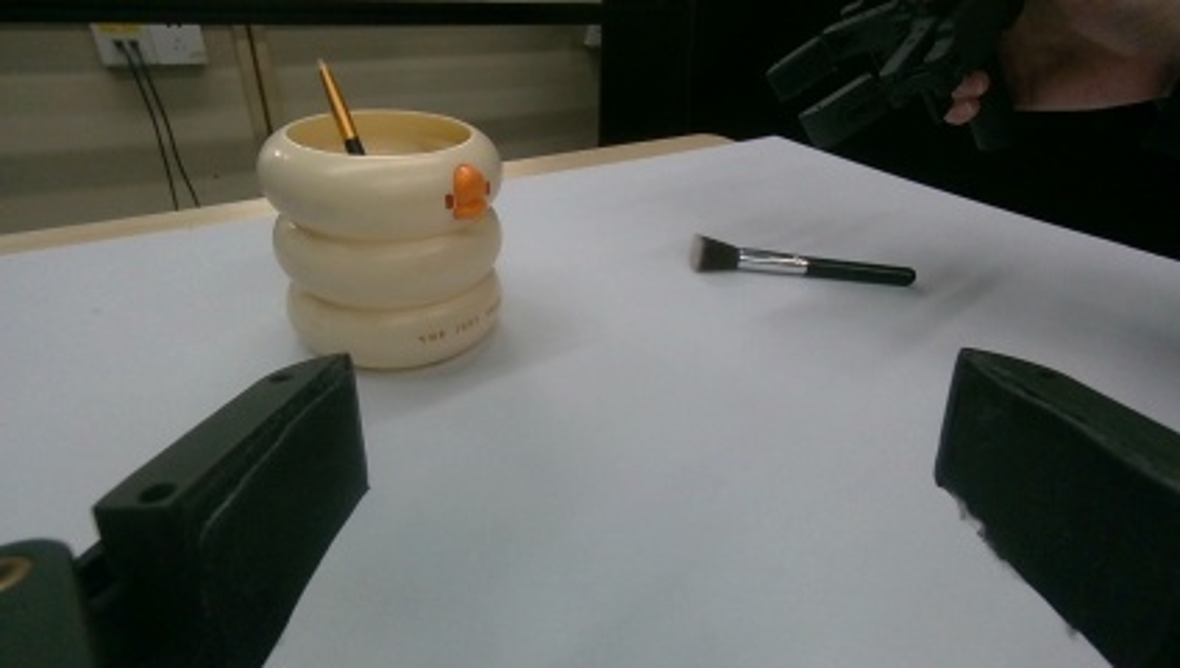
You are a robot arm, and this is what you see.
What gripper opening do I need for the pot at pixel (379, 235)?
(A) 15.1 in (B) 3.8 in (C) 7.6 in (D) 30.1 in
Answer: B
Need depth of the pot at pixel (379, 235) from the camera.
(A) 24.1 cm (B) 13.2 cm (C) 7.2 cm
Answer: A
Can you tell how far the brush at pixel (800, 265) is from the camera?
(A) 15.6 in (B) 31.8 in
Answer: A
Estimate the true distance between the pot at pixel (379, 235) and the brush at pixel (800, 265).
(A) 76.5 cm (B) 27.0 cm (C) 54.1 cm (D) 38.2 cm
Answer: B
